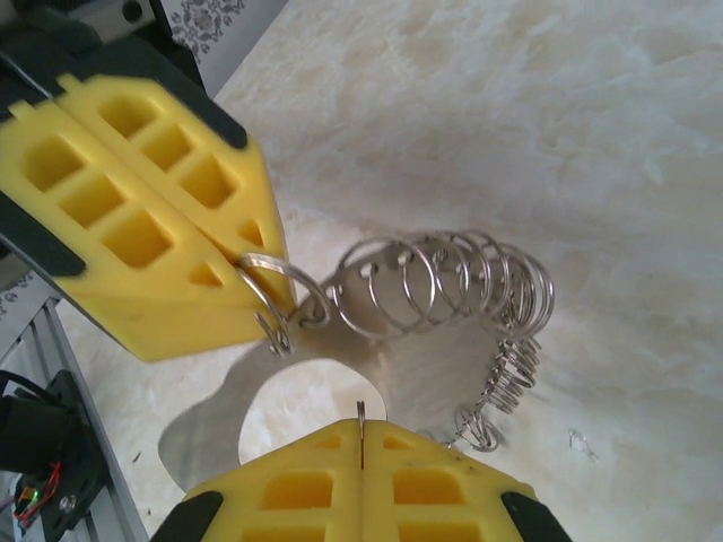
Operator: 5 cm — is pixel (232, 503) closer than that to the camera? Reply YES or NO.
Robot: NO
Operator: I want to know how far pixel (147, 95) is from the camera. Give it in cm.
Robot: ~9.7 cm
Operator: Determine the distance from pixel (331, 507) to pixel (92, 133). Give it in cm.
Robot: ~8.5 cm
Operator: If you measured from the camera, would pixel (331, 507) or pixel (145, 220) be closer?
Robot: pixel (331, 507)
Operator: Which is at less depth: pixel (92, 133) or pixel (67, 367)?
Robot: pixel (92, 133)
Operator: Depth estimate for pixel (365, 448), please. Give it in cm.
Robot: ~7.7 cm
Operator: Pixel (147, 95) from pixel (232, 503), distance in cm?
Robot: ~8.5 cm
